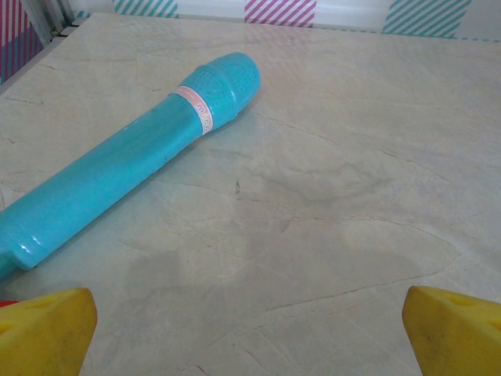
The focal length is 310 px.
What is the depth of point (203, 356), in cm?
14.0
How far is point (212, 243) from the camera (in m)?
0.178
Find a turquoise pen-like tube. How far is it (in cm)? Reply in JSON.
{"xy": [52, 211], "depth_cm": 15.7}
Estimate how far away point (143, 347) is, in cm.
14.2
